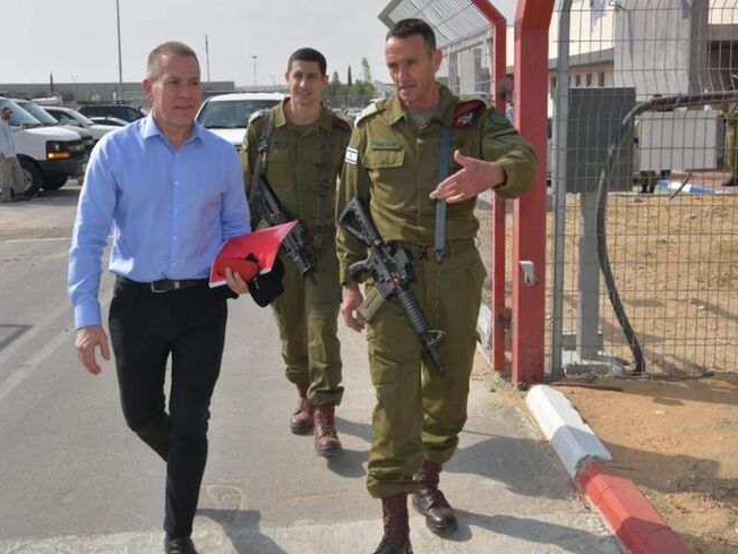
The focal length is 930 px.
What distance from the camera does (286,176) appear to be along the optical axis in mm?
4771

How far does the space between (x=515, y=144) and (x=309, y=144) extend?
5.00ft

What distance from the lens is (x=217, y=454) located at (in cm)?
482

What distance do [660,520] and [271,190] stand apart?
243 cm

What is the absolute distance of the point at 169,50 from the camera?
135 inches

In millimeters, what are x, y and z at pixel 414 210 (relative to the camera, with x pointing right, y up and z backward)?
(180, 263, -3646)

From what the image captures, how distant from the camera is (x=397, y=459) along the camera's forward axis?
3.59 metres

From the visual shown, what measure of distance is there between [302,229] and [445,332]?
1.31m

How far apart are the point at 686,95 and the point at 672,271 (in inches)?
170

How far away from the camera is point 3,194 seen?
17.0m

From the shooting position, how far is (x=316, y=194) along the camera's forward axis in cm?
479

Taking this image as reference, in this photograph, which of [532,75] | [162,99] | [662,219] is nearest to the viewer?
[162,99]

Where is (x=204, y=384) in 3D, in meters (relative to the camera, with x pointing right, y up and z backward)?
(-0.63, -0.41, -3.55)

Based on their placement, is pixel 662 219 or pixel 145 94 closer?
pixel 145 94

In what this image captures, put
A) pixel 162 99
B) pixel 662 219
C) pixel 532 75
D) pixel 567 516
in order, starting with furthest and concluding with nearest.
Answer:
pixel 662 219 → pixel 532 75 → pixel 567 516 → pixel 162 99

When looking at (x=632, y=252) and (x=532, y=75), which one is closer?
(x=532, y=75)

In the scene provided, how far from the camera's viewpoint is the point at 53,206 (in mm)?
16484

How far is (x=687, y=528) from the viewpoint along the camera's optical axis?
12.4ft

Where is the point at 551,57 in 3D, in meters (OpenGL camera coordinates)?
(1.30, 1.56, -6.59)

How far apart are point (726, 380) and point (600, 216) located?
51.1 inches

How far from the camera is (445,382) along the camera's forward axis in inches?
150

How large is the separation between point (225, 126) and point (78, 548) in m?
11.1

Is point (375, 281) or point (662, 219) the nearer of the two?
point (375, 281)
